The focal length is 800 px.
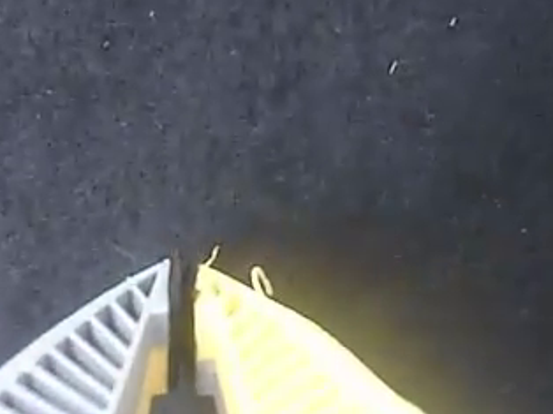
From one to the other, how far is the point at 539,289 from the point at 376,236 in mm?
29

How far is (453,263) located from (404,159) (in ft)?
0.066

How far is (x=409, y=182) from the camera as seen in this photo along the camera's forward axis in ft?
0.460

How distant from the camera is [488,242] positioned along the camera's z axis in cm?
14.1

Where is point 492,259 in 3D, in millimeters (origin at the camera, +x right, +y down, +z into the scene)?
(37, 9, 141)

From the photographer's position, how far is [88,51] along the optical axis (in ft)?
0.477

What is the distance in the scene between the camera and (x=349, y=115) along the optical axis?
0.141m

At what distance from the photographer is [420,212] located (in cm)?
14.0

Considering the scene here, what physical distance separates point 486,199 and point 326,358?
50mm

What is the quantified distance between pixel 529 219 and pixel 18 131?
3.65 inches

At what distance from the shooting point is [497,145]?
0.458 ft

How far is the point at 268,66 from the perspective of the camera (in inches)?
5.62

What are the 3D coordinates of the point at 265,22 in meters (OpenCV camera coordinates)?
(-0.002, -0.033, 0.143)

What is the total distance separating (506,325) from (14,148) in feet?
0.306

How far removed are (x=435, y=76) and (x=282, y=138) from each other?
1.14 inches

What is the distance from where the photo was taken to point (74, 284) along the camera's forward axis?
0.145 m

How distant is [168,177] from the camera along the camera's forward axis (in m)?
0.143

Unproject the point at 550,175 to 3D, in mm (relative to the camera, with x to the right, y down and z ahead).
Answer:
(47, -6, 139)
